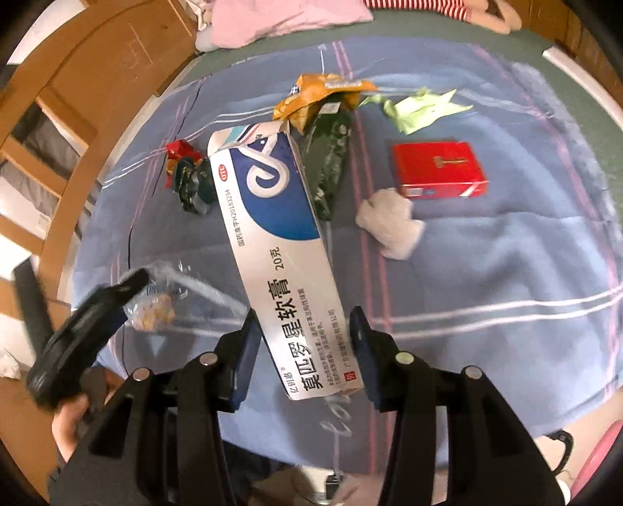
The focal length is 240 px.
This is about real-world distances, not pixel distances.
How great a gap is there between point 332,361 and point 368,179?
190 millimetres

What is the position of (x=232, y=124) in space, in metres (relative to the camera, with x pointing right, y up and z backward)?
(-0.121, 0.206, -0.330)

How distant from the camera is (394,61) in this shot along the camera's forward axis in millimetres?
311

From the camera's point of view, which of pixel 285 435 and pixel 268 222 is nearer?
pixel 268 222

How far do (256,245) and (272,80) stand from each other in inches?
16.09

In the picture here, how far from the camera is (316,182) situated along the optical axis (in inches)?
8.69

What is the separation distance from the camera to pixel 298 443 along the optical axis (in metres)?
0.167

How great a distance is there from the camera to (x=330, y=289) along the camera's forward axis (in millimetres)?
106

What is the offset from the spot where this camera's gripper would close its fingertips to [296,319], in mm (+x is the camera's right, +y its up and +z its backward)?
(-6, 6, 22)

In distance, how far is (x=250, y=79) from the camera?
1.258ft

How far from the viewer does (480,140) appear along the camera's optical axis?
21.6cm

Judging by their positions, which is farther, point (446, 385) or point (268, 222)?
point (268, 222)

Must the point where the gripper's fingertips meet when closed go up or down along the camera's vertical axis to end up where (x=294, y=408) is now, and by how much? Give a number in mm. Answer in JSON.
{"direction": "down", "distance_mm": 100}

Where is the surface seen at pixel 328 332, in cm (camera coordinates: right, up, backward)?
(1.0, -3.7, -10.8)

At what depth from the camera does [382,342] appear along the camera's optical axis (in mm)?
88

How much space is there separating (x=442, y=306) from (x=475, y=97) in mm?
323

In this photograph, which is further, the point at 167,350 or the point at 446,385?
the point at 167,350

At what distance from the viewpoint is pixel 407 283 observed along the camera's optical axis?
0.192m

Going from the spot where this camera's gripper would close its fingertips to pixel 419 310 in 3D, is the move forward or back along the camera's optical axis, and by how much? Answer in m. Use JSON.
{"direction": "forward", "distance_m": 0.052}

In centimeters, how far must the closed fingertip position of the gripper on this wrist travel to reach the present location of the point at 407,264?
11.3

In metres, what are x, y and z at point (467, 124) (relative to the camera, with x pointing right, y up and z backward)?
(0.207, 0.168, -0.228)

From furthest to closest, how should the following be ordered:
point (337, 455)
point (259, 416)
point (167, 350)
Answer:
point (167, 350)
point (259, 416)
point (337, 455)

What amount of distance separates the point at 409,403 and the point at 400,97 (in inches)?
14.00

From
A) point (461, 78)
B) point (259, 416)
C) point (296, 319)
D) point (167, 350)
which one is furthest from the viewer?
point (461, 78)

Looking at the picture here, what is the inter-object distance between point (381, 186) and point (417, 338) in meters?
0.150

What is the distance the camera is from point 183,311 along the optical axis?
238mm

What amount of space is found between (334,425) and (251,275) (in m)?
0.156
